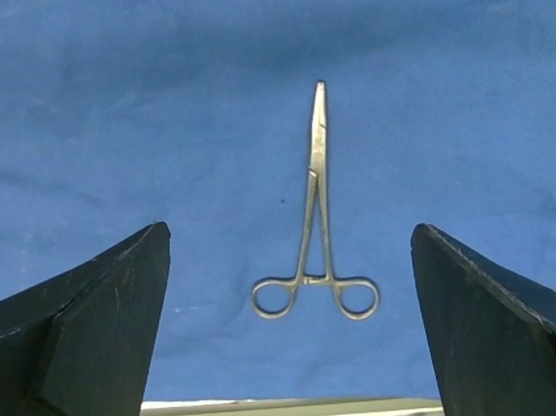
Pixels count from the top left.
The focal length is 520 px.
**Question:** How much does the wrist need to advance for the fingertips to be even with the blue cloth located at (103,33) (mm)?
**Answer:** 93 mm

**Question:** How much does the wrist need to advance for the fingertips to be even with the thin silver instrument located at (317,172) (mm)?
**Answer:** 75 mm

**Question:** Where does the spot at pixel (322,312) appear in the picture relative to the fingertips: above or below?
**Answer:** below

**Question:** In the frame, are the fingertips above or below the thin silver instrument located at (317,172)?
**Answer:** below

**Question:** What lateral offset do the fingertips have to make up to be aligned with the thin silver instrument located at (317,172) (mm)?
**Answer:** 12 mm to the right

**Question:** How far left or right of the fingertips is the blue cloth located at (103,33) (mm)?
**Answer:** 76 mm to the left

